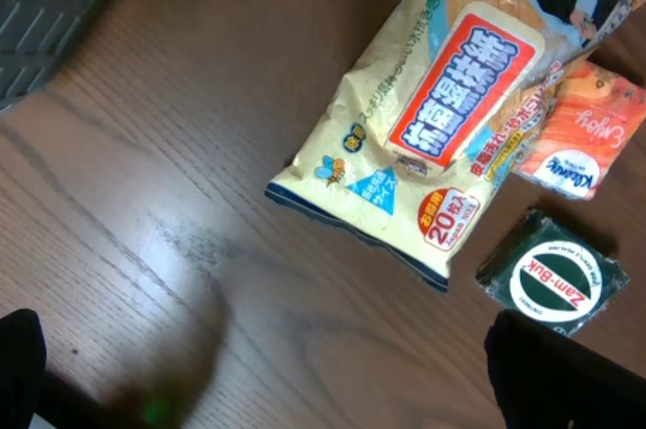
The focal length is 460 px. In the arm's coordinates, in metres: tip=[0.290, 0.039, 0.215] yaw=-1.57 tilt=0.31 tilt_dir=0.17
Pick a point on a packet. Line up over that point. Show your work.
Packet: at (509, 7)
Spot straight below the gripper: (275, 183)
Gap right in the picture: about 0.123 m
Gap up in the picture: about 0.101 m
Picture right, in the arm's axes = (cos(yaw), sin(yaw)) = (cos(-1.57), sin(-1.57)) = (0.001, -1.000)
Picture up, in the arm's axes = (-sin(yaw), cos(yaw)) = (1.000, 0.001)
Move = gap right * picture right + gap up * picture up = 0.123 * (0.001, -1.000) + 0.101 * (1.000, 0.001) = (0.101, -0.123) m
Goal = tip + move = (0.290, 0.039) + (0.101, -0.123) = (0.391, -0.084) m
Length of the move = sqrt(0.101^2 + (-0.123)^2) = 0.159 m
Lined up before the move (within 0.02 m)? 0.159 >= 0.02, so no
